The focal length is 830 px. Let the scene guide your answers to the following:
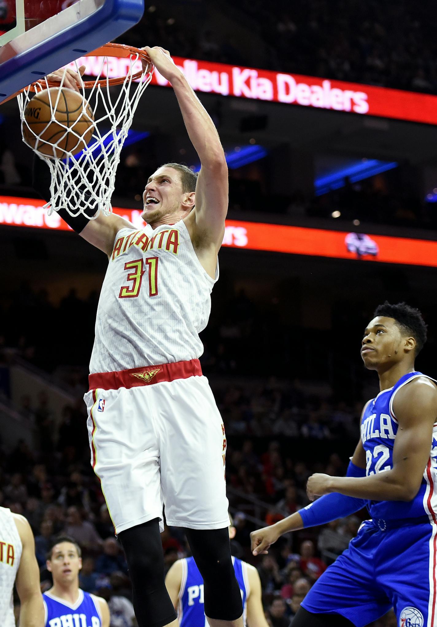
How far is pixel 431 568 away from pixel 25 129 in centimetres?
272

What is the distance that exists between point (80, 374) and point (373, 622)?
24.9ft

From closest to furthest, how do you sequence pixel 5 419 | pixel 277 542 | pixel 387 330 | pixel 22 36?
pixel 22 36 < pixel 387 330 < pixel 277 542 < pixel 5 419

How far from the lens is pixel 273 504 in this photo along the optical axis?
43.4 feet

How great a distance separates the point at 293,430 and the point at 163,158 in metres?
7.64

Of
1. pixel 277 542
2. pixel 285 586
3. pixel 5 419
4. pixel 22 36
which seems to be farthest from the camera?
pixel 5 419

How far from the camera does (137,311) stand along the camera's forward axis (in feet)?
11.2

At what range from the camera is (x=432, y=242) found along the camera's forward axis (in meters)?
15.2

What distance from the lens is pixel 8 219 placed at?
11.4 metres

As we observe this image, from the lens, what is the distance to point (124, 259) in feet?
11.8

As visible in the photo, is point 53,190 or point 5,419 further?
point 5,419

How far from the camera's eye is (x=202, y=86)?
1288cm

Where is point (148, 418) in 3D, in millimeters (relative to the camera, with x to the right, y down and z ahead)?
(-278, 416, 3275)

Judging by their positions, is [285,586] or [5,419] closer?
[285,586]

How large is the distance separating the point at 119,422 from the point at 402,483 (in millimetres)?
1427

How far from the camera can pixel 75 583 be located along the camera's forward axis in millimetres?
6141

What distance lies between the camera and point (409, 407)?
3975 millimetres

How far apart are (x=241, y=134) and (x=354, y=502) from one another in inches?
626

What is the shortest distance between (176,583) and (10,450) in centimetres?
892

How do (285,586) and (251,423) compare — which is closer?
(285,586)

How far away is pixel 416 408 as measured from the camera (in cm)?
396

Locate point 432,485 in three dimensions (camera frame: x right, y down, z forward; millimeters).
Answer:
(1030, 826, 3980)

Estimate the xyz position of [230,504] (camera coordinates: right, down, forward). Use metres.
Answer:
(0.18, 2.94, 12.74)
